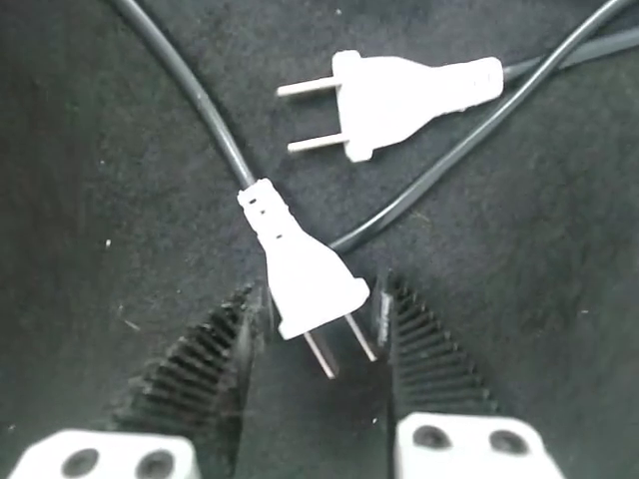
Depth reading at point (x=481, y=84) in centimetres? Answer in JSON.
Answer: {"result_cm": 11}
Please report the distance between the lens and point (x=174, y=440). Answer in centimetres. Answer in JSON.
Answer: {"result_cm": 8}
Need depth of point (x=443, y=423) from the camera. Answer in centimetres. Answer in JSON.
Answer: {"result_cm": 8}
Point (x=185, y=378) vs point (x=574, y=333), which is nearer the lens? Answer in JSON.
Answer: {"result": "point (x=185, y=378)"}
